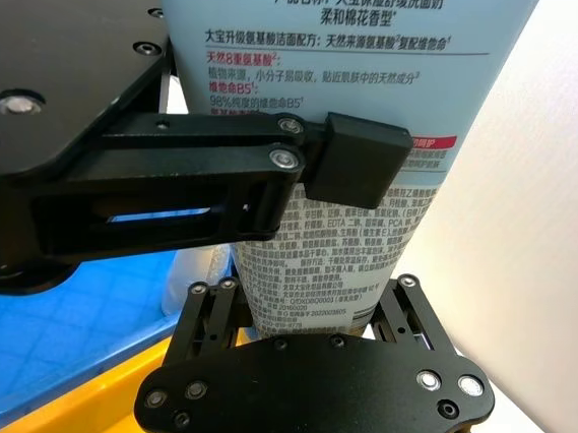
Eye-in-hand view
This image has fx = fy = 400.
Checking the spot at (271, 350) against the spot at (524, 295), the one with less depth is the spot at (271, 350).
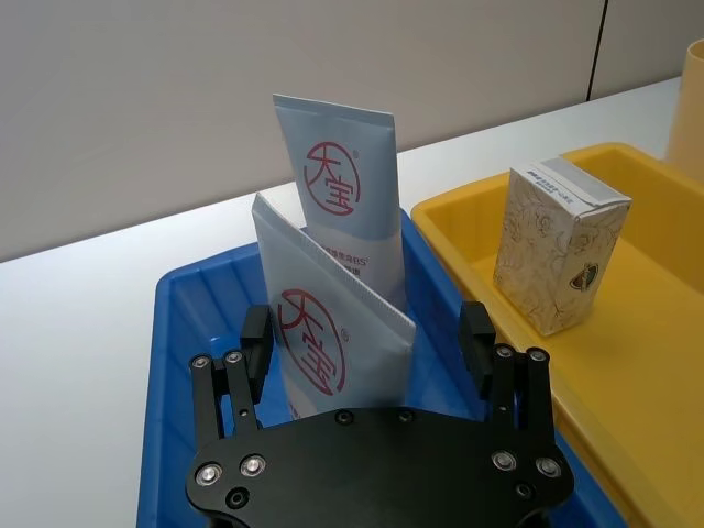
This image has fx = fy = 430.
Checking the spot at (157, 84) against the spot at (265, 175), the one with less depth is the spot at (157, 84).
